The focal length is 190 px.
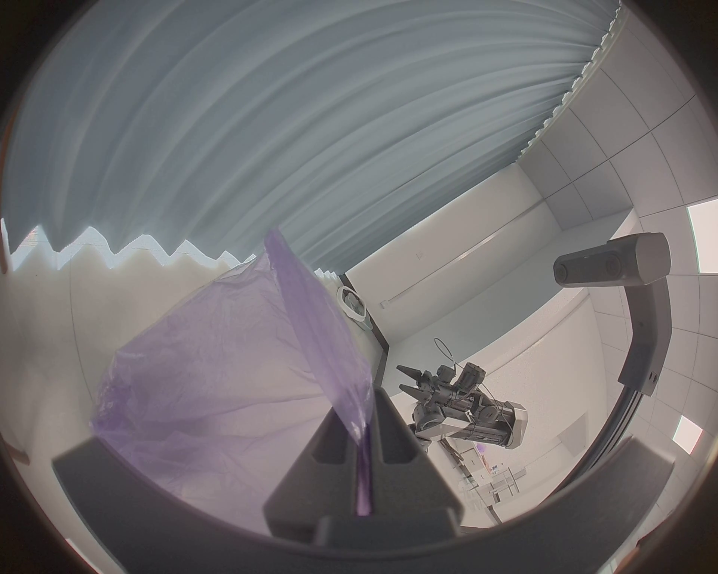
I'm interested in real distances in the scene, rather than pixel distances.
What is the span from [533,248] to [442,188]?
61.16 inches

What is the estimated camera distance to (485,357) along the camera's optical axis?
1043 millimetres

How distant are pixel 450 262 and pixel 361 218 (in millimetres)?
1353

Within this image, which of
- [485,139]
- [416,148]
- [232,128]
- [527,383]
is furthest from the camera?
[527,383]

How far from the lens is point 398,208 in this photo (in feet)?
4.860

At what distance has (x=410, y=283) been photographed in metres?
2.223

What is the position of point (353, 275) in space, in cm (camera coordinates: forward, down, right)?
(235.1, -14.2, -5.1)

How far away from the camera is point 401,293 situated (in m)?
2.249

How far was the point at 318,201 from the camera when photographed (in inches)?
36.16

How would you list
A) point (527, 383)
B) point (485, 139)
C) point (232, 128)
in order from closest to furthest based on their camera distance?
point (232, 128) → point (485, 139) → point (527, 383)

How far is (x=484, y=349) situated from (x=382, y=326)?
1353 millimetres

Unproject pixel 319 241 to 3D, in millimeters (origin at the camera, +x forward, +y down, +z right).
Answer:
(1277, -312, -258)

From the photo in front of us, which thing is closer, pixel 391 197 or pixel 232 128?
pixel 232 128

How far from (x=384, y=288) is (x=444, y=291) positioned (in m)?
0.703

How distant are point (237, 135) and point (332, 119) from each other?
31.0cm

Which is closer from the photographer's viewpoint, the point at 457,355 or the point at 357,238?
the point at 457,355

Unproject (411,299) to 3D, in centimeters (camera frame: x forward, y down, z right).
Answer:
(222.7, 13.5, 63.1)

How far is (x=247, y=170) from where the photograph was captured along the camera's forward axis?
1.825 feet

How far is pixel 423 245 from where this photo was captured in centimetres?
216.5

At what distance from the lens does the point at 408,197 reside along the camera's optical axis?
1315 millimetres

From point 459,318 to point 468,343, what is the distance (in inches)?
22.90

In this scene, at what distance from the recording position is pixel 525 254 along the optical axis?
1920 mm

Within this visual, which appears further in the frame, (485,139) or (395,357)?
(395,357)
